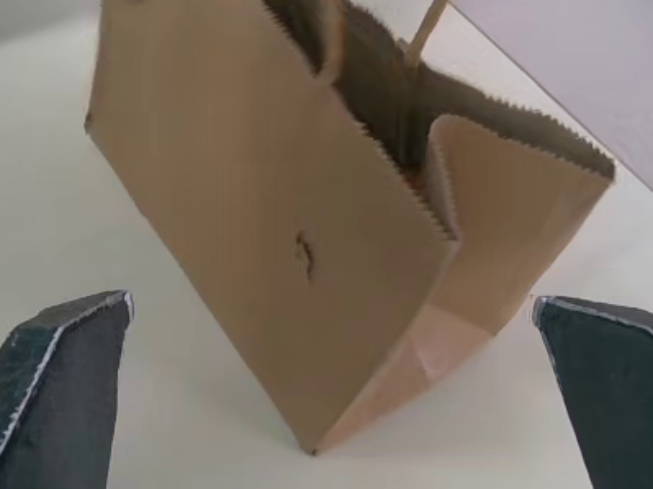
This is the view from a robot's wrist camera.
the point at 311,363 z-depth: 0.23 meters.
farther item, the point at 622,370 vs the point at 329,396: The point at 329,396.
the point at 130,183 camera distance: 0.31 meters.
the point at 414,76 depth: 0.18 meters.
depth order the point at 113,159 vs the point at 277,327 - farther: The point at 113,159.
